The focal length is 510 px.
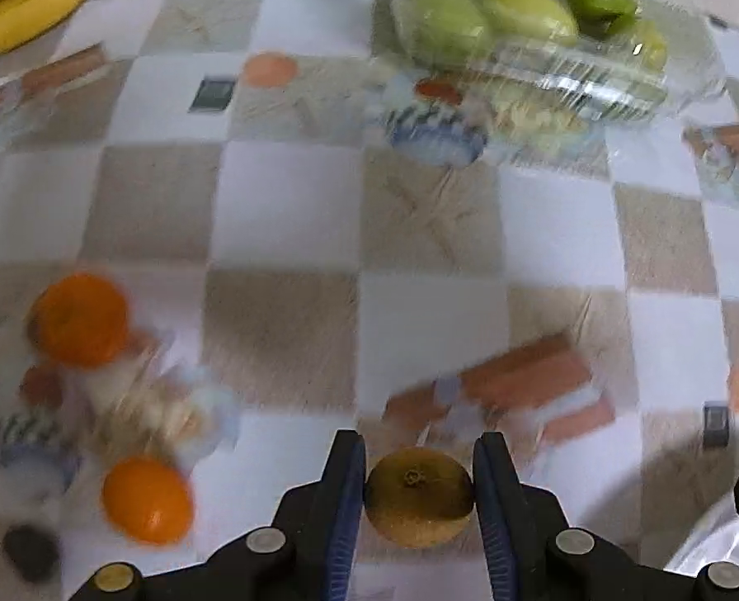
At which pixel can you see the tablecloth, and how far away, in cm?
(281, 218), 22.4 cm

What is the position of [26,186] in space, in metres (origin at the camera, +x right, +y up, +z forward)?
(-0.182, 0.060, 0.218)

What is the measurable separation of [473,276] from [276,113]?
12.6 cm

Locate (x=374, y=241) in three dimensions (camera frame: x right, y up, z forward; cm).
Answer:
(0.2, 2.6, 22.5)

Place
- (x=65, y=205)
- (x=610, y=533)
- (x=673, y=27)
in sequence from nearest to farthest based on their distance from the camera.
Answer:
(x=610, y=533) → (x=65, y=205) → (x=673, y=27)

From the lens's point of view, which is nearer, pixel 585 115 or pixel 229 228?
pixel 229 228

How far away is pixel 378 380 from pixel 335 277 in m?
0.05

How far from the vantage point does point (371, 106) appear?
9.63 inches

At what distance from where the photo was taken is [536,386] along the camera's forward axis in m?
0.21

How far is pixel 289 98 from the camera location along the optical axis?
0.796 ft

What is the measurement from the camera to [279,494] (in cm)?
19.3

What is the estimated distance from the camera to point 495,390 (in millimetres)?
211

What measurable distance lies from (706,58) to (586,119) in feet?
0.28

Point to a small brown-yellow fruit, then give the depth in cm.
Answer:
(419, 495), 10.9 cm

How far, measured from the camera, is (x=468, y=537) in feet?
0.64

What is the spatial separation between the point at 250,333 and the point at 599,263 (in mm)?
169

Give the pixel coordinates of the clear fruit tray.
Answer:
[548, 28]

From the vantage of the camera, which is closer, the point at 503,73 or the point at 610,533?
the point at 610,533

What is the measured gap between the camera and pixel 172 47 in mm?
249

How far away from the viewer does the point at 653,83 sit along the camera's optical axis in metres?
0.21
